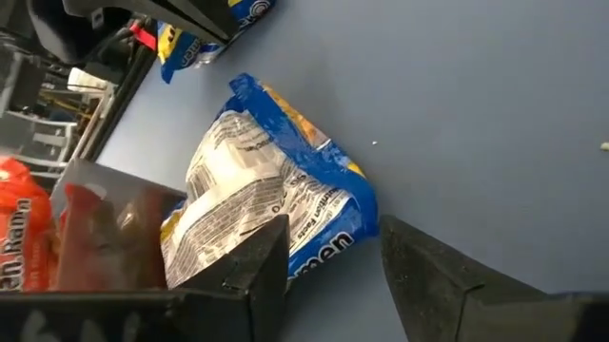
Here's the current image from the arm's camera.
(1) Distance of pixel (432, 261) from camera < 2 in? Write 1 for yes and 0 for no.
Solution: 0
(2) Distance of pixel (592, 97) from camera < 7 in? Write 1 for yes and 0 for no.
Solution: 1
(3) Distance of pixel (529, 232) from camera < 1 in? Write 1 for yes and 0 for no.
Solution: 0
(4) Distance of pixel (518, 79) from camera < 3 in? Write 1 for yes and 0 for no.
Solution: 0
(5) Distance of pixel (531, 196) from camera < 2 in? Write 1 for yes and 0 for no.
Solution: 0
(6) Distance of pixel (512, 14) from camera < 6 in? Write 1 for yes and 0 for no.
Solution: 1
